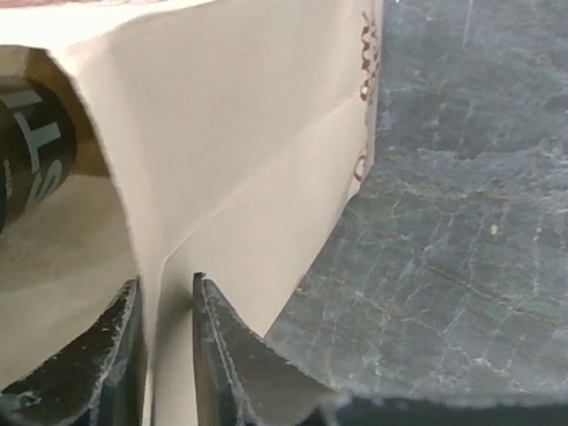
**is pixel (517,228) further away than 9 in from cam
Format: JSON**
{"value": true}

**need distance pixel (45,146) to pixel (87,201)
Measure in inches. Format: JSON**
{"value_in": 2.5}

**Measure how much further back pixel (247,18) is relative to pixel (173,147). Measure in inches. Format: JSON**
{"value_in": 1.1}

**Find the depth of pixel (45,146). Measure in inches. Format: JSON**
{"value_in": 10.0}

